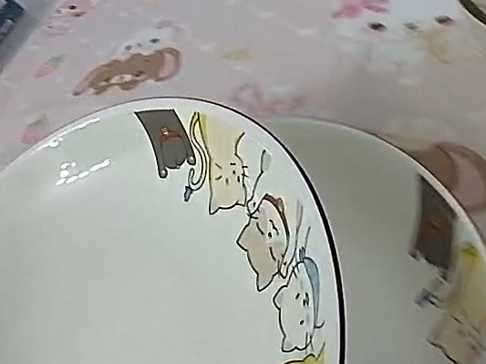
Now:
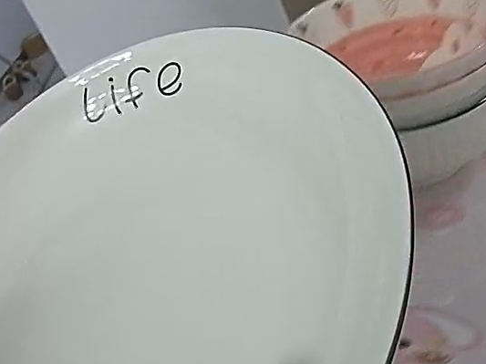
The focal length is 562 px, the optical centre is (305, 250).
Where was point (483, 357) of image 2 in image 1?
out of view
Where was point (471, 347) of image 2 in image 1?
out of view
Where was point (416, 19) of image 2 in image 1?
out of view
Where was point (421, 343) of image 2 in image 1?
out of view
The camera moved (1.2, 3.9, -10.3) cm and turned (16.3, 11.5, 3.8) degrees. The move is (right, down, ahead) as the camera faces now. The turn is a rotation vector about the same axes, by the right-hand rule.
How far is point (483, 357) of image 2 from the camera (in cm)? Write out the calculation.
In image 1: out of view, so can't triangulate
Depth by eye ≈ 22.5 cm
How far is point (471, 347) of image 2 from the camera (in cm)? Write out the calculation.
In image 1: out of view, so can't triangulate
Depth by eye ≈ 23.0 cm
